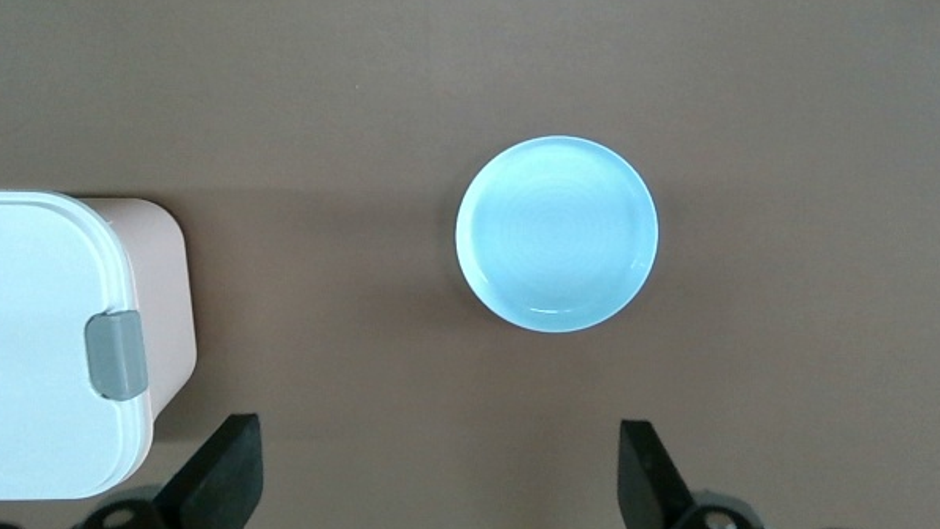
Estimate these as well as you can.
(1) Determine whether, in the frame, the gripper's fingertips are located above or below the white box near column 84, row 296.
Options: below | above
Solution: below
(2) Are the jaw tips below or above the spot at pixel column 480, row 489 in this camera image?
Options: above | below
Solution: above
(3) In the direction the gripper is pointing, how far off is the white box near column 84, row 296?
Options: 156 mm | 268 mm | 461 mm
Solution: 268 mm
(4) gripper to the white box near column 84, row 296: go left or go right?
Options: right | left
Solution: left
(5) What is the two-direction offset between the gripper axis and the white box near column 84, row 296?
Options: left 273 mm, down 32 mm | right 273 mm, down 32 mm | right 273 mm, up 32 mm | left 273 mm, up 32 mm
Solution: left 273 mm, down 32 mm
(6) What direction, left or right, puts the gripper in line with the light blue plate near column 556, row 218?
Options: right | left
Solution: right
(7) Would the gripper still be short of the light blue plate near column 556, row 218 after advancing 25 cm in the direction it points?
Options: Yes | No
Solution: Yes
